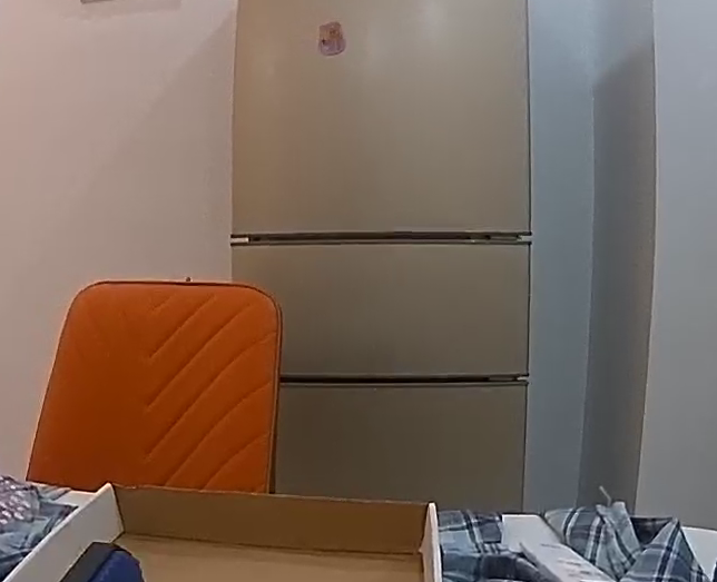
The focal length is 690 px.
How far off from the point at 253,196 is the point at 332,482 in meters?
0.522

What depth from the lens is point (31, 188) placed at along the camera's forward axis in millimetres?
1733

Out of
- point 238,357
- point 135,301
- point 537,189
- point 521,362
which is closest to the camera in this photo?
point 238,357

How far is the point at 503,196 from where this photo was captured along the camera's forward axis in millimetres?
1135

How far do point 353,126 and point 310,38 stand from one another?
0.180 m

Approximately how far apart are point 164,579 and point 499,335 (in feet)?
2.751

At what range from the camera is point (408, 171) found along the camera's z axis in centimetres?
114.3

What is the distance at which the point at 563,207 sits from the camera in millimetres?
1634

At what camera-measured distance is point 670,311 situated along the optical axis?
1.190 m

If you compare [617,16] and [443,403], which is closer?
[443,403]

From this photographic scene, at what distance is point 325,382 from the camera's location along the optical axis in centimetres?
118.0

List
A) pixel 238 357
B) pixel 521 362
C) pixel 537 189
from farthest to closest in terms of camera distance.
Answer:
pixel 537 189 → pixel 521 362 → pixel 238 357

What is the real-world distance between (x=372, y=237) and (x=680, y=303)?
591 millimetres

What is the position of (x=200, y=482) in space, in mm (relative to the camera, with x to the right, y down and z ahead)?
(-178, 208, 725)

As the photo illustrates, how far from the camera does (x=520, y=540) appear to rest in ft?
1.595

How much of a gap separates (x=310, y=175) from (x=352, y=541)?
2.625 feet

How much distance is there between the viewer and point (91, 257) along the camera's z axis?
5.681 ft

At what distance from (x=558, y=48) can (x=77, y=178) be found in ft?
4.239

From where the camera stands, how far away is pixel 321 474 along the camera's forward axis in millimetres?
1192

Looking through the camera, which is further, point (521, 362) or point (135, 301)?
point (521, 362)

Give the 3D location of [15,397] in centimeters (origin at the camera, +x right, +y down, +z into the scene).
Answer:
(-100.1, 28.7, 178.8)

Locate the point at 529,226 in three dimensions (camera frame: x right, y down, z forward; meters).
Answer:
(0.288, -0.112, 1.136)
